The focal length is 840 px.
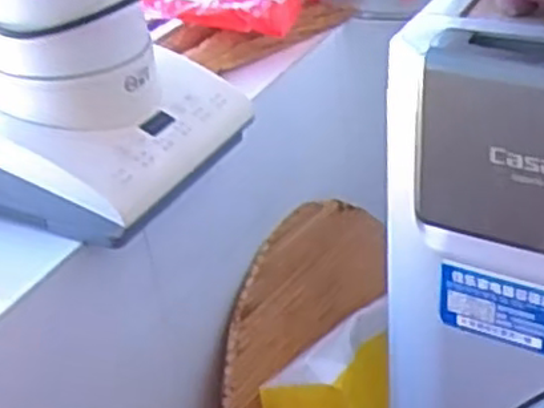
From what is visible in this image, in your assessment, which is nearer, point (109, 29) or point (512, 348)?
point (512, 348)

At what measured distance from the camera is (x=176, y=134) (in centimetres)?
80.7

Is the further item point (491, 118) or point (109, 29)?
point (109, 29)

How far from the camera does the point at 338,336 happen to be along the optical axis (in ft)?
3.393

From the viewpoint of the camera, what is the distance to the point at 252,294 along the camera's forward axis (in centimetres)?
104.0

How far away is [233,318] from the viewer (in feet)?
3.375

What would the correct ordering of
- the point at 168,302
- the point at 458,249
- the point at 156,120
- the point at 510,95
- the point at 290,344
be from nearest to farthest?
the point at 510,95 < the point at 458,249 < the point at 156,120 < the point at 168,302 < the point at 290,344

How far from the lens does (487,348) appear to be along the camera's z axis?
1.751ft

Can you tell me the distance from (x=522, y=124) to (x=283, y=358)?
0.656m

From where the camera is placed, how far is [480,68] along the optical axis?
45.4 cm

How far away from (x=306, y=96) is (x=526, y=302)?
679 mm

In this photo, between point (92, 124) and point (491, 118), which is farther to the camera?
point (92, 124)

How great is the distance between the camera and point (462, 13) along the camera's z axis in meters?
0.526

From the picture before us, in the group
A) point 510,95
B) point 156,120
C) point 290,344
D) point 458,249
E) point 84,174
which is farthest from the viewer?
point 290,344

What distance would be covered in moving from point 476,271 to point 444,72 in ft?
0.428

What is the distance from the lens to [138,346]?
36.85 inches

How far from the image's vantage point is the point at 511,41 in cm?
47.7

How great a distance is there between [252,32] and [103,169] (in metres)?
0.349

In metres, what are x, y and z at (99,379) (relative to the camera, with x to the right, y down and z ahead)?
(-0.174, 0.179, 0.906)

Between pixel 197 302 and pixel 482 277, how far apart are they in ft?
1.769

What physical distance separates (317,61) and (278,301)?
0.328 m

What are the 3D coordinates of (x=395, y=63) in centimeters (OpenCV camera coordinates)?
(7.6, -8.6, 51.0)

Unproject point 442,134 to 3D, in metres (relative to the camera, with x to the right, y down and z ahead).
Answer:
(0.098, -0.040, 0.479)
